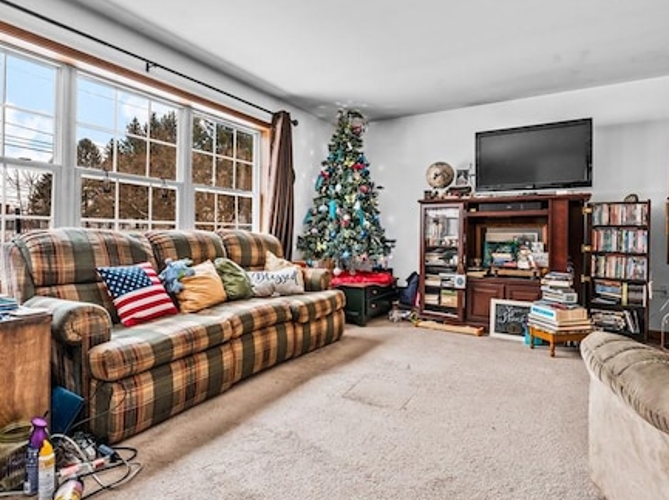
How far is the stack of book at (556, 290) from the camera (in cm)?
371.1
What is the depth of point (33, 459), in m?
1.538
